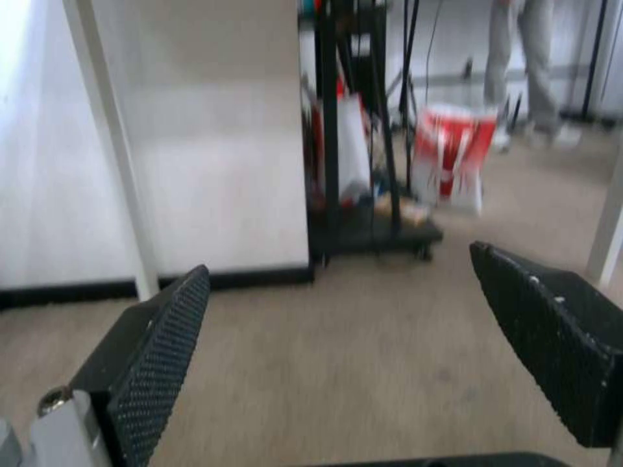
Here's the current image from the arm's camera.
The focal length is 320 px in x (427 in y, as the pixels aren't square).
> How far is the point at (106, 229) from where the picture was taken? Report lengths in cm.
86.0 cm
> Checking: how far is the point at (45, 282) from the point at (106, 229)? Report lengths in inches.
9.1 in
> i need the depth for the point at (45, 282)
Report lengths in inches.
35.4 in
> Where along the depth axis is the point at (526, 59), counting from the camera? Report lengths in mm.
2109 mm
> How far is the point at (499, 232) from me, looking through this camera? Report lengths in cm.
115.4 cm
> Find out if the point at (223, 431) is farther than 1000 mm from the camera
no
